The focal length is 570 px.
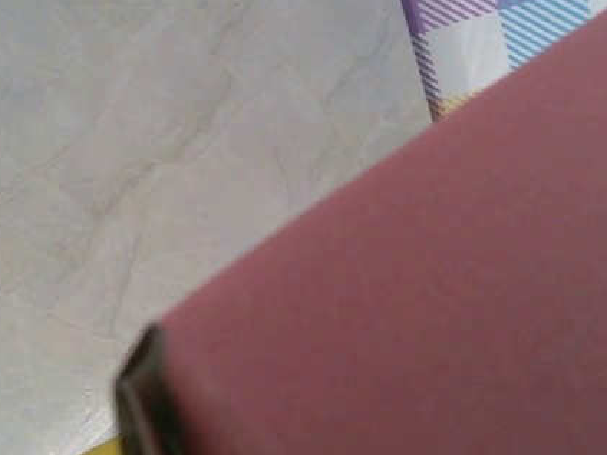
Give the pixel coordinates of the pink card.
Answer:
(439, 345)

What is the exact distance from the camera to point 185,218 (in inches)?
14.23

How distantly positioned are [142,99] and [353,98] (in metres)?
0.253

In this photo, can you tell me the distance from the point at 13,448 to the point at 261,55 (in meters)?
0.315

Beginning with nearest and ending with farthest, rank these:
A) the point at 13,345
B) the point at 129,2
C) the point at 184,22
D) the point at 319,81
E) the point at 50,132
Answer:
the point at 13,345
the point at 50,132
the point at 129,2
the point at 184,22
the point at 319,81

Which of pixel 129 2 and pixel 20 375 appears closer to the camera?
pixel 20 375

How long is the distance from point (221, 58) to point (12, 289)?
0.217 metres

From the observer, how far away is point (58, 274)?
28.7 cm

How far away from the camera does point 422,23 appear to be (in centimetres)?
71.2

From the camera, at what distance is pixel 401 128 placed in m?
0.618

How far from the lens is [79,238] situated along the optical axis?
298 mm

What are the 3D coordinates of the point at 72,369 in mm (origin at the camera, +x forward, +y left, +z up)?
(291, 123, -76)

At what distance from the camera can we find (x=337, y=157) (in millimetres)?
513

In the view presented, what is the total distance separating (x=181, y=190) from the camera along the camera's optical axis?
0.359 metres

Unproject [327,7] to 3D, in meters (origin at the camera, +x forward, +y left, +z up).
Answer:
(0.511, -0.021, 0.199)

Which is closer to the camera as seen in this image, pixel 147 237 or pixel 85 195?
pixel 85 195

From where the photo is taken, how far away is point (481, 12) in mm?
675

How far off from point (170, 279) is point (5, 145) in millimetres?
128
